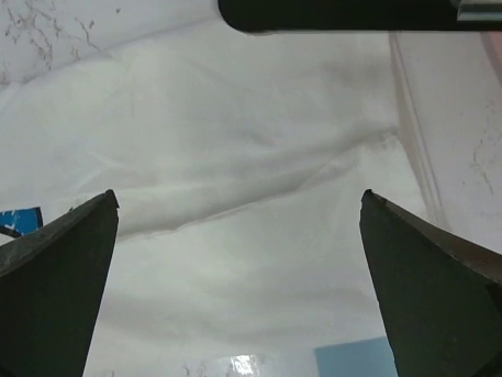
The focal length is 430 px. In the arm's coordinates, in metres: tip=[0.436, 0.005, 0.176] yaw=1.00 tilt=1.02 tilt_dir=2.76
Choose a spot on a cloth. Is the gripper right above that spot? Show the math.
Cloth: at (216, 130)
Where the gripper would land: (308, 200)
Gap right in the picture ≈ -0.067 m
Gap up in the picture ≈ 0.053 m
Picture right, in the arm's axes = (cos(yaw), sin(yaw)) = (cos(1.00), sin(1.00)) = (0.540, 0.841)
Picture up, in the arm's axes = (-sin(yaw), cos(yaw)) = (-0.841, 0.540)
Move = gap right * picture right + gap up * picture up = -0.067 * (0.540, 0.841) + 0.053 * (-0.841, 0.540) = (-0.081, -0.028) m
New position = tip + move = (0.436, 0.005) + (-0.081, -0.028) = (0.355, -0.023) m
Length of the move = sqrt((-0.081)^2 + (-0.028)^2) = 0.086 m
Lined up (within 0.02 m)? 0.086 >= 0.02, so no
